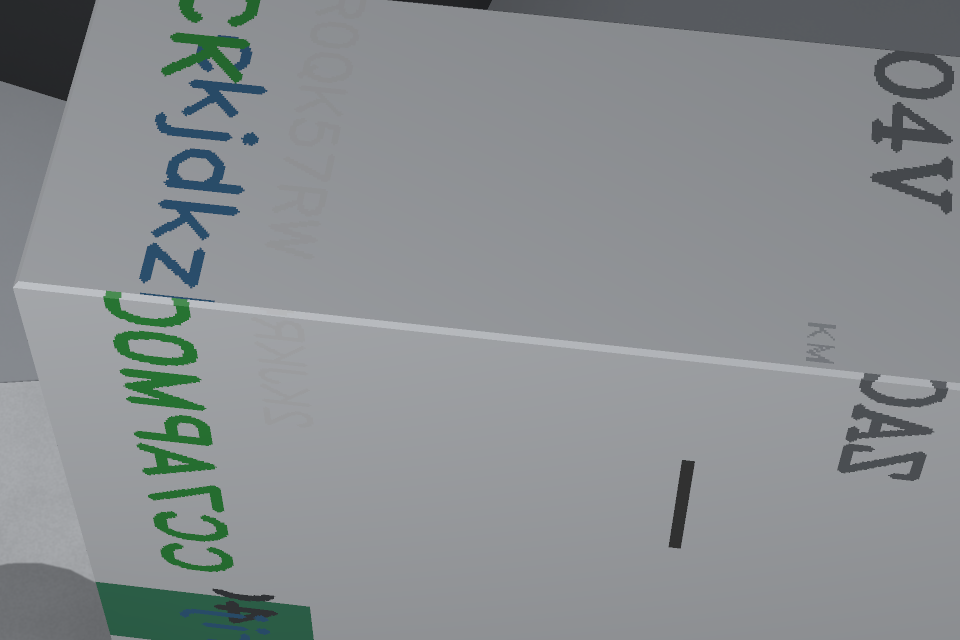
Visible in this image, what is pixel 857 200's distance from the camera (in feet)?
1.224

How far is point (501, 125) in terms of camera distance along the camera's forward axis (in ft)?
1.251

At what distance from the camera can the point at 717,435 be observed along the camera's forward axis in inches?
14.71

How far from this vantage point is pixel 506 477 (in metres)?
0.393

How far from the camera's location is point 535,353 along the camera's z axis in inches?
14.19

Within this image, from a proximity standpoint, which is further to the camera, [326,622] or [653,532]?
[326,622]

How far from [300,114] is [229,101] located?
0.012 metres

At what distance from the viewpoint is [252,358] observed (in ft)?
1.220

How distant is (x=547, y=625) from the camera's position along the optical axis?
1.434ft

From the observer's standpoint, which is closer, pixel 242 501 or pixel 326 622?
pixel 242 501

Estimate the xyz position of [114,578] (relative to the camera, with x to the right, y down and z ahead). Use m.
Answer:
(-0.069, 0.049, 0.443)

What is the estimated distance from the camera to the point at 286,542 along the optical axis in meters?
0.423

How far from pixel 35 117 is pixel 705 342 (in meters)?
0.274

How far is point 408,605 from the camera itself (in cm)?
43.7

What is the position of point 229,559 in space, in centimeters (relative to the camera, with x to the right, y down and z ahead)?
(-4.6, 4.4, 43.1)

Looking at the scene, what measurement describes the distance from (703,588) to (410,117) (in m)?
0.102

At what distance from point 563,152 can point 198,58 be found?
0.208 feet

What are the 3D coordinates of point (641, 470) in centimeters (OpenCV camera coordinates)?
(2.7, 2.5, 38.6)

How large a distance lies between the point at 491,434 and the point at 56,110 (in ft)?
0.789
